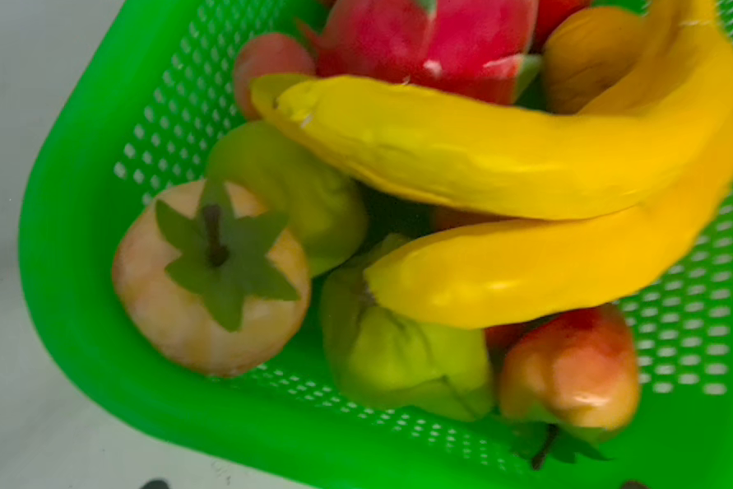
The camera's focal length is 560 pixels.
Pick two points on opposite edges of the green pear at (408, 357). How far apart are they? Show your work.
Actual size ≈ 8.3 cm
Edge pixels: (338, 269), (459, 420)
Size in pixels = √((459 - 338)² + (420 - 269)²) = 193 px
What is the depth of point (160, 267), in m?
0.157
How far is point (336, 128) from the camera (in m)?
0.169
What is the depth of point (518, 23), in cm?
24.8
